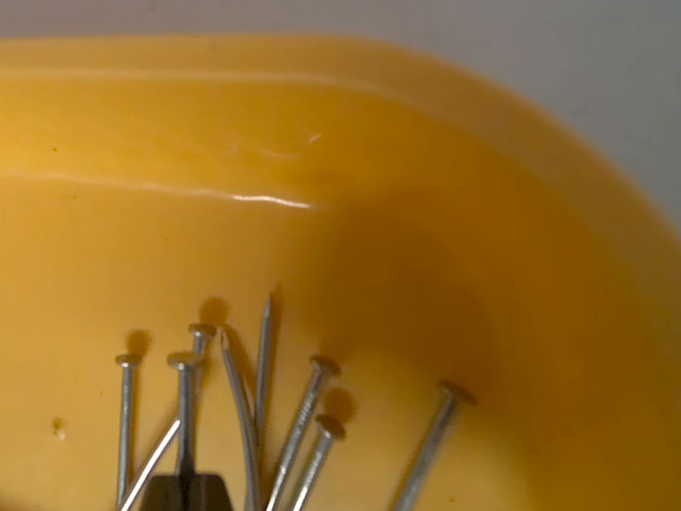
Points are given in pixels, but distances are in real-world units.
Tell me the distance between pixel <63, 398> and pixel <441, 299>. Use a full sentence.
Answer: The actual distance between pixel <63, 398> and pixel <441, 299> is close to 101 mm.
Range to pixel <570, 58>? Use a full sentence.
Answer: The estimated depth of pixel <570, 58> from the camera is 125 mm.
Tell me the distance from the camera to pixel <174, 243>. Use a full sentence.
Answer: The distance from the camera to pixel <174, 243> is 134 mm.
